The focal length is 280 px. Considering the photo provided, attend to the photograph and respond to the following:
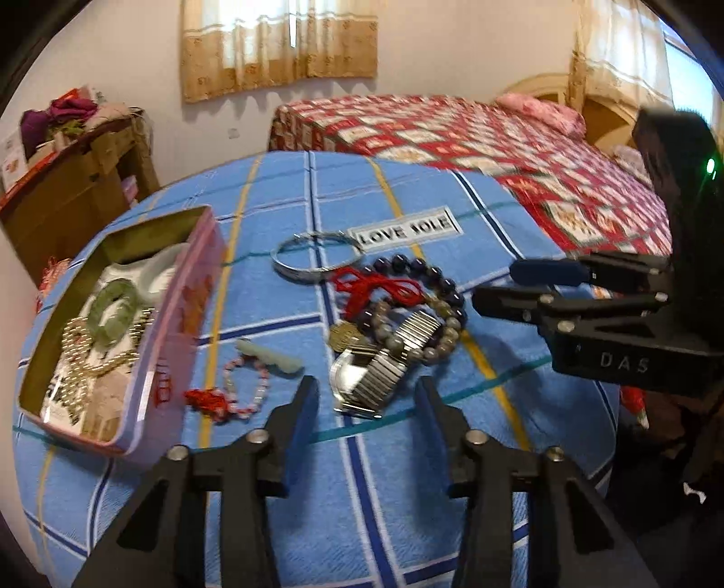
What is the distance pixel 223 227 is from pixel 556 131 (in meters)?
1.855

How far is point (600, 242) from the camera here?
256 millimetres

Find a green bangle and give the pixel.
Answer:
[113, 307]

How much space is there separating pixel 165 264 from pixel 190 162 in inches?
83.59

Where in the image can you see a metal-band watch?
[375,366]

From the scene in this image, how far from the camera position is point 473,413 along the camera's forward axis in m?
0.124

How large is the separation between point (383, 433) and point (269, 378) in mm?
69

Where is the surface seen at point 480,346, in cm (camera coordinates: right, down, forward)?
(6.8, 2.0, 15.3)

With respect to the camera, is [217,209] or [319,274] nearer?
[319,274]

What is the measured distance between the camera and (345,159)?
0.333 m

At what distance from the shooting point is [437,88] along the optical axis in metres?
1.917

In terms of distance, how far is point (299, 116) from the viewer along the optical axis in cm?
74.7

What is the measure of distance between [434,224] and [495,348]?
0.133m

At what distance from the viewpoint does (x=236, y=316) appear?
0.177 meters

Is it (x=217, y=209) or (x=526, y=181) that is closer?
(x=217, y=209)

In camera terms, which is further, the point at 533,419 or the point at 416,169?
the point at 416,169

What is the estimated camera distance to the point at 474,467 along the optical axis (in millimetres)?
66

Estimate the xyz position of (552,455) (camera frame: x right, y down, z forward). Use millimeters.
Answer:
(56, 43, 62)

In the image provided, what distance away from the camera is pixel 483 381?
13.5cm
